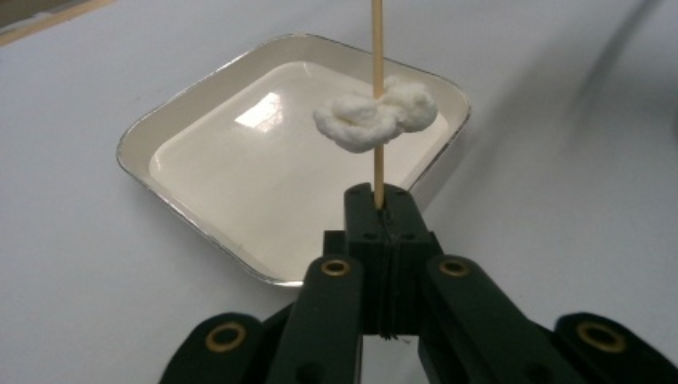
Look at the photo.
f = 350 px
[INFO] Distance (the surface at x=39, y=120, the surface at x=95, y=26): 136 mm
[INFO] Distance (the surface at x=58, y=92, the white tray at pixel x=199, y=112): 126 mm
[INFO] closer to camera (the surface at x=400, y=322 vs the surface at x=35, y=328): the surface at x=400, y=322
